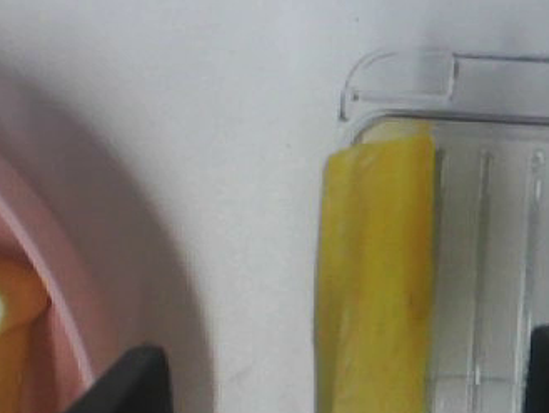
Please report the distance between the lens and pixel (229, 219). In cm, please. Round it. Spell it out. -> twenty-one centimetres
Let me know the depth of pixel (546, 30). In cm, please. Round it. Spell it out. -> nineteen centimetres
From this vantage point, how far off is pixel (59, 183) in cm? Round it. Spell it out. -> twenty-two centimetres
Distance of pixel (341, 405) relative to pixel (229, 219) in cm? Round it. Spell it out. -> eight centimetres
Need depth of pixel (371, 61) from the camera. In cm, please. Round it. Spell it out. -> twenty centimetres
pixel (52, 15) or pixel (341, 405) nearer to camera -> pixel (341, 405)
So how far away from us is pixel (29, 201) in this picture in cm? Round it. Spell it out. -> twenty centimetres
